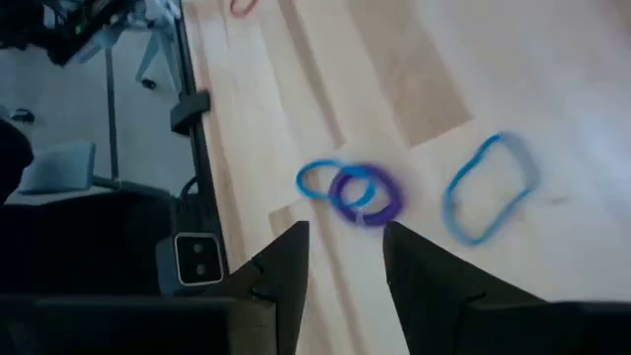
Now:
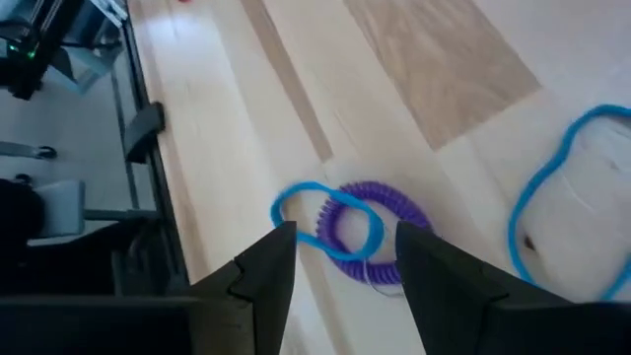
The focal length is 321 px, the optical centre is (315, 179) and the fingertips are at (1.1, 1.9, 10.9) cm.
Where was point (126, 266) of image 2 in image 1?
[179, 208]
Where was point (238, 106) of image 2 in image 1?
[275, 102]
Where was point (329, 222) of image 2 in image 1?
[337, 188]
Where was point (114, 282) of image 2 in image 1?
[171, 220]
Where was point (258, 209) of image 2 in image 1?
[285, 176]
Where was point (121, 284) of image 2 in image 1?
[176, 219]
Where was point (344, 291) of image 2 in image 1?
[344, 234]
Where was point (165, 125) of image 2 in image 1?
[210, 108]
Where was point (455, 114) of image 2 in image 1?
[423, 128]
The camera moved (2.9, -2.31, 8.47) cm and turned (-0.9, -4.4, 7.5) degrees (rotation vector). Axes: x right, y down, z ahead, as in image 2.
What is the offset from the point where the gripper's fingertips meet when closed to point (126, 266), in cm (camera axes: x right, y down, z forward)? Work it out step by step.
Match in image 1: (179, 208)
Lens distortion: small
Corrected for the turn = (179, 208) rotated by (0.9, 4.4, -7.5) degrees = (212, 218)
Disparity in x = 212 - 126 = 86 px
Pixels from centre = 212 - 315 = -103 px
Depth = (focal length * move right - pixels from centre * move ahead) / disparity = (321 * 2.9 - (-103) * 8.47) / 86 = (930.9 - (-872.41)) / 86 = 1803.31 / 86 = 21.0 cm
Right of the camera = (x - centre x) * depth / focal length = (126 - 315) * 21.0 / 321 = -12.4 cm
Down from the camera = (y - centre y) * depth / focal length = (266 - 179) * 21.0 / 321 = 5.7 cm
From the fingertips = (right, down, depth) - fingertips = (-12.4, 5.7, 21.0) - (1.1, 1.9, 10.9) = (-13.5, 3.8, 10.1) cm
Between the fingers? no
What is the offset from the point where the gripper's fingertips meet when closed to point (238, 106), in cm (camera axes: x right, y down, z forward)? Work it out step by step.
Match in image 1: (275, 102)
Lens distortion: small
Corrected for the turn = (275, 102) rotated by (0.9, 4.4, -7.5) degrees = (290, 102)
Disparity in x = 290 - 238 = 52 px
Pixels from centre = 290 - 315 = -25 px
Depth = (focal length * move right - pixels from centre * move ahead) / disparity = (321 * 2.9 - (-25) * 8.47) / 52 = (930.9 - (-211.75)) / 52 = 1142.65 / 52 = 22.0 cm
Right of the camera = (x - centre x) * depth / focal length = (238 - 315) * 22.0 / 321 = -5.3 cm
Down from the camera = (y - centre y) * depth / focal length = (106 - 179) * 22.0 / 321 = -5.0 cm
From the fingertips = (right, down, depth) - fingertips = (-5.3, -5.0, 22.0) - (1.1, 1.9, 10.9) = (-6.4, -6.9, 11.1) cm
Between the fingers? no
